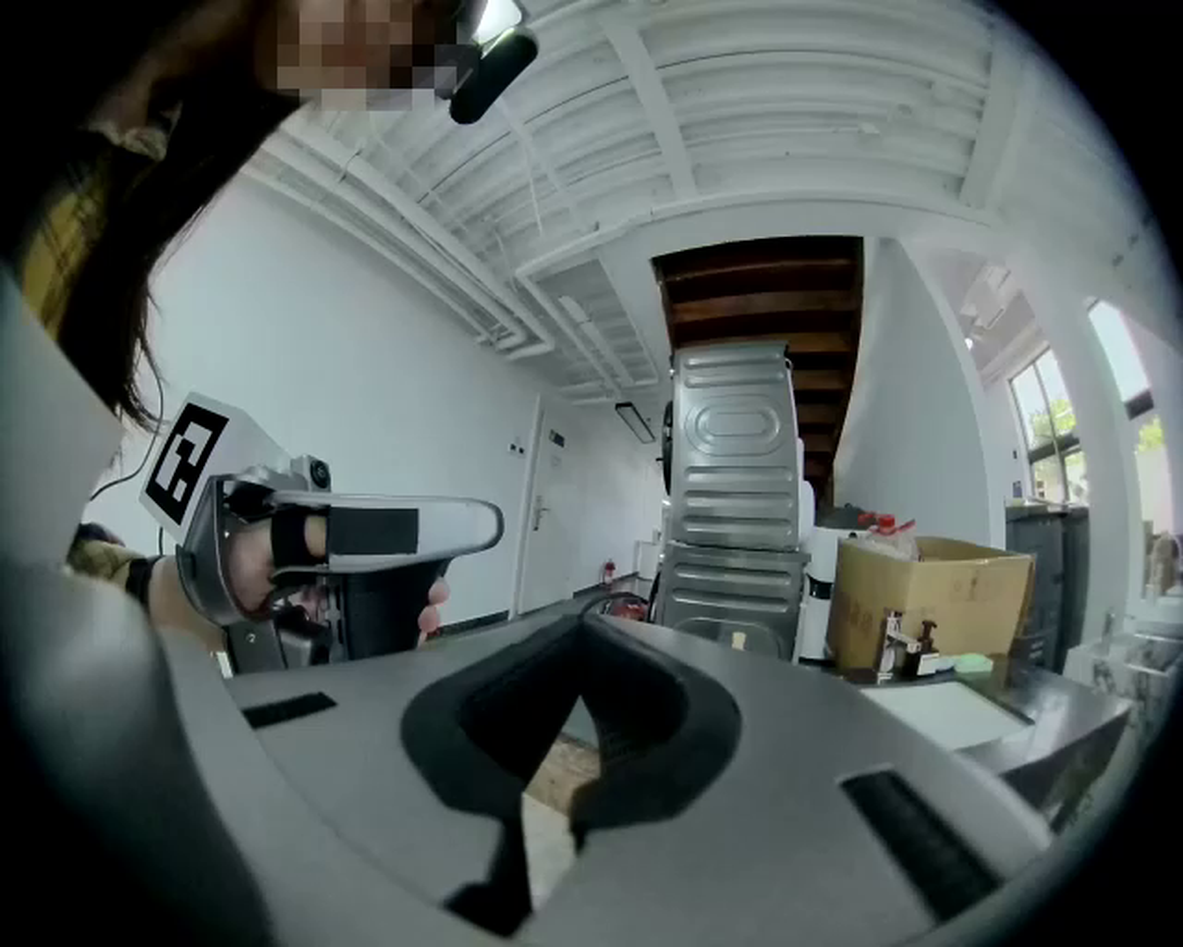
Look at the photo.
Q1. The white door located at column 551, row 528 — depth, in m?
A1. About 2.744 m from the camera.

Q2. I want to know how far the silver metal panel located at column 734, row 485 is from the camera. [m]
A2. Roughly 0.942 m from the viewpoint.

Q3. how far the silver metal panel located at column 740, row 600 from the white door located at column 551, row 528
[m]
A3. 2.091 m or so.

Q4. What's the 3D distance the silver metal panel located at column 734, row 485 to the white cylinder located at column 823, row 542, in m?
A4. Around 0.790 m.

